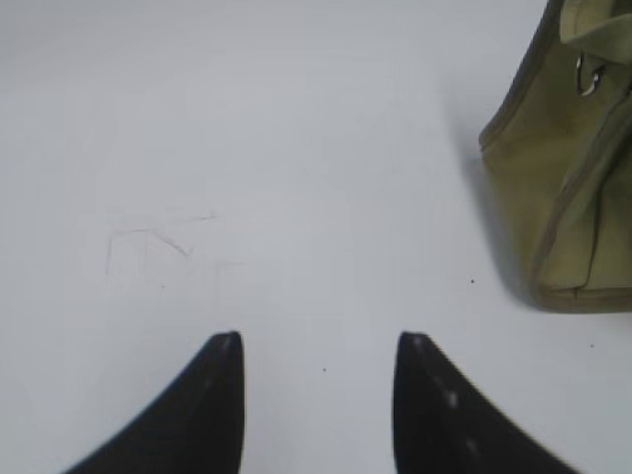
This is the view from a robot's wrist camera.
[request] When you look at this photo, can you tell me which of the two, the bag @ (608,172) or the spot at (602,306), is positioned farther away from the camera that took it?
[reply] spot at (602,306)
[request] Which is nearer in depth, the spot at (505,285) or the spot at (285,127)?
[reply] spot at (505,285)
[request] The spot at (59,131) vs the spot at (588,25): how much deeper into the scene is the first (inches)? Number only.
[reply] 6.8
